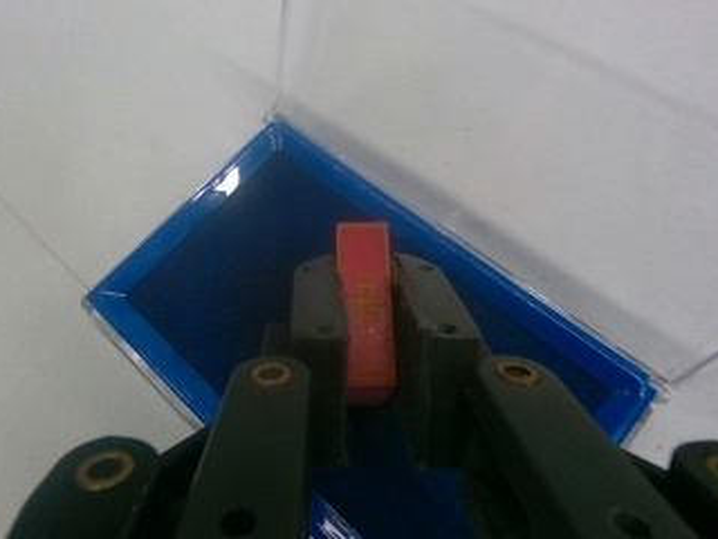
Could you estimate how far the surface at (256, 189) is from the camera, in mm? About 150 millimetres.
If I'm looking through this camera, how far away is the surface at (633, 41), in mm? About 186 millimetres.
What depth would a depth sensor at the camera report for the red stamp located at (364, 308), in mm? About 96 millimetres.
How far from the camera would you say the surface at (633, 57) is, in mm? About 183 millimetres.
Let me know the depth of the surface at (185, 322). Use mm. About 134 millimetres.
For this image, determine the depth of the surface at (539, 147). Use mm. About 170 millimetres.
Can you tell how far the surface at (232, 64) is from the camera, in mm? About 191 millimetres.
